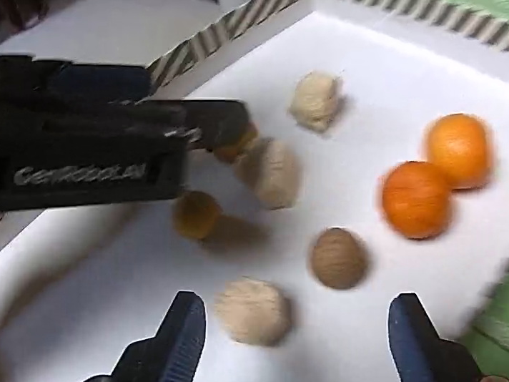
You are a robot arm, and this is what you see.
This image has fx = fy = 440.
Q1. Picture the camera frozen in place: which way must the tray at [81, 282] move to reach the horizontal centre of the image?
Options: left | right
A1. right

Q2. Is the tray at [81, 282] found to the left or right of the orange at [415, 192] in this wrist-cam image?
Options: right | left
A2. left

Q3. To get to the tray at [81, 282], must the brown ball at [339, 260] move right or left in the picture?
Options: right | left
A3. left

